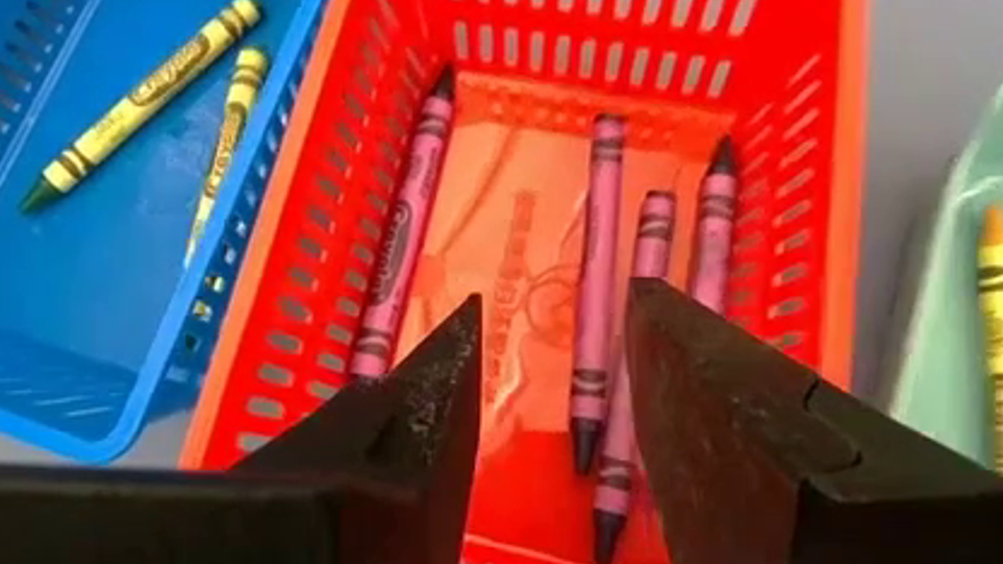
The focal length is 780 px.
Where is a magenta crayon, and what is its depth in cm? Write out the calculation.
Pixel: (608, 145)
Edges: (583, 474), (608, 113)
Span in pixels = sqrt((608 - 583)^2 + (474 - 113)^2) = 362 px
Physical span ≈ 9.1 cm
Distance = focal length * physical span / span in pixels = 780 * 9.1 / 362 = 19.6 cm
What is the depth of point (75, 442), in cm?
14.3
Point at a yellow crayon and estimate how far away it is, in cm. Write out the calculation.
Pixel: (239, 15)
Edges: (22, 210), (257, 0)
Span in pixels = sqrt((257 - 22)^2 + (210 - 0)^2) = 315 px
Physical span ≈ 8.9 cm
Distance = focal length * physical span / span in pixels = 780 * 8.9 / 315 = 22.0 cm
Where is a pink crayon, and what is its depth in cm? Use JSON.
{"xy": [432, 133], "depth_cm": 21.1}
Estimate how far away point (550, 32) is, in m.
0.205
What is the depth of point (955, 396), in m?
0.181
